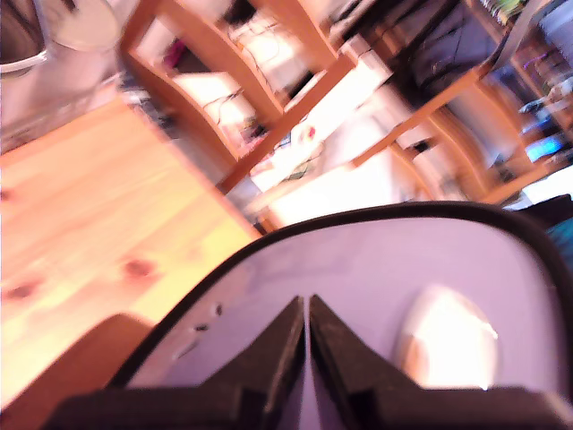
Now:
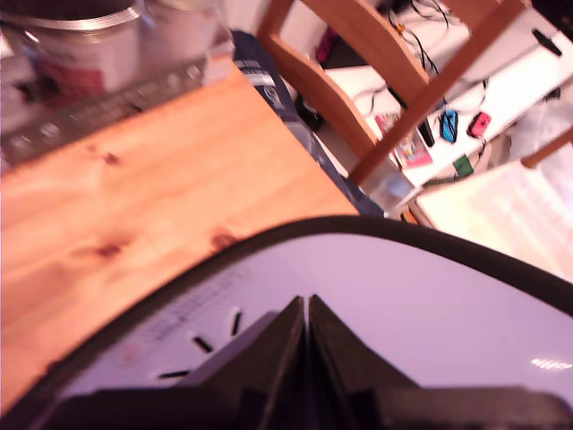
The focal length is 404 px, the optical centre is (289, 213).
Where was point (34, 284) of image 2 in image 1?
out of view
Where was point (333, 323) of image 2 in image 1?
on the gripper
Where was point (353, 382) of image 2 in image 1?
on the gripper
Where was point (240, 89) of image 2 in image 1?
[122, 114]
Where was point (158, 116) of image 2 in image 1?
[44, 146]
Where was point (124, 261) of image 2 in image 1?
[41, 300]
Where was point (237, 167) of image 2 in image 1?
[135, 194]
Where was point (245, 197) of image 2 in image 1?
[147, 223]
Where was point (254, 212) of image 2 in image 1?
[158, 236]
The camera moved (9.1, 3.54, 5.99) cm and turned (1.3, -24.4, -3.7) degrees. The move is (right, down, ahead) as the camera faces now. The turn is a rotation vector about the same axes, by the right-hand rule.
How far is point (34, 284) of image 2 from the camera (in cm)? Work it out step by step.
Match in image 1: out of view, so can't triangulate
Depth ~ 33.4 cm
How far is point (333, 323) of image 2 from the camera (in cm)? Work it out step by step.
Match in image 1: it moves with the camera, so can't triangulate
Depth ~ 10.8 cm
